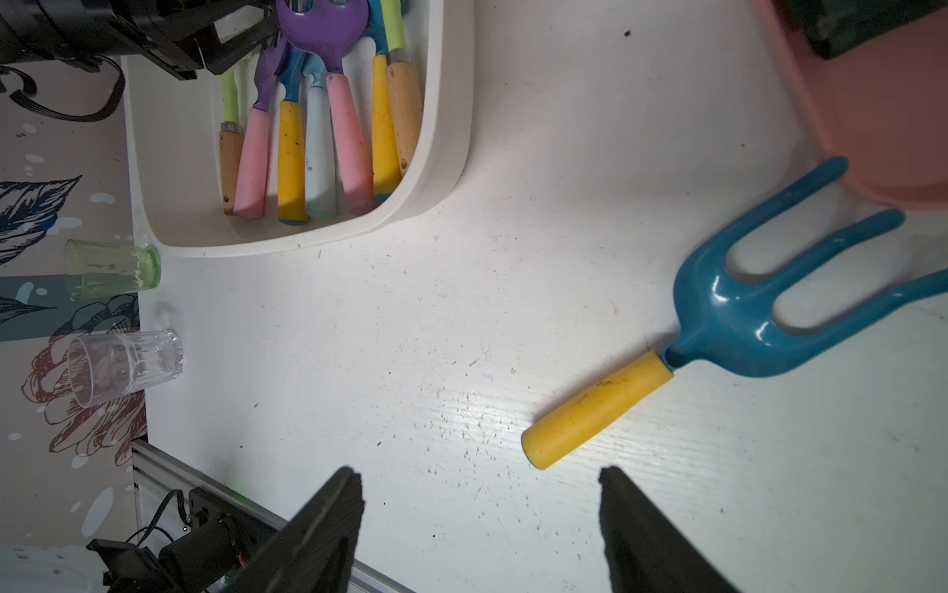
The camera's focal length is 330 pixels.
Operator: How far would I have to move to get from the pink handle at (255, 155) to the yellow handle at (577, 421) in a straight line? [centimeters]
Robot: ~36.7 cm.
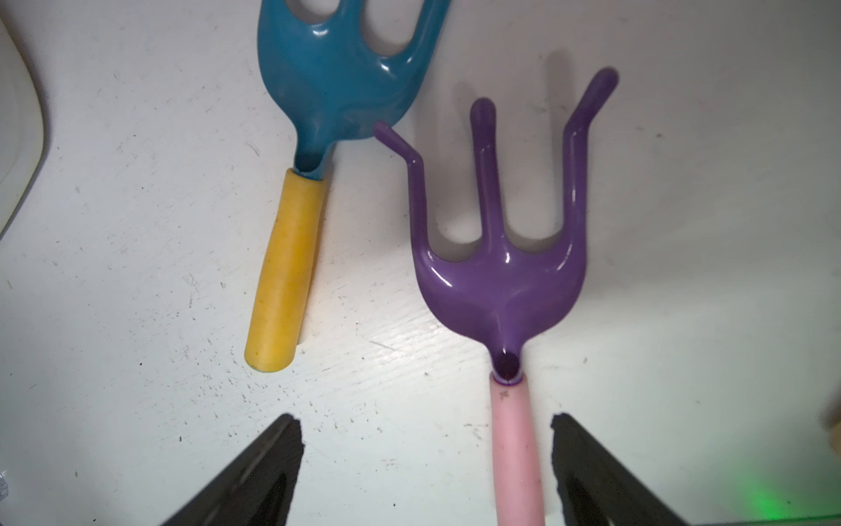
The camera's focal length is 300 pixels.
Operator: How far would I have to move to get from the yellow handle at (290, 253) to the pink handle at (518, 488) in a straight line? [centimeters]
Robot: ~15.1 cm.
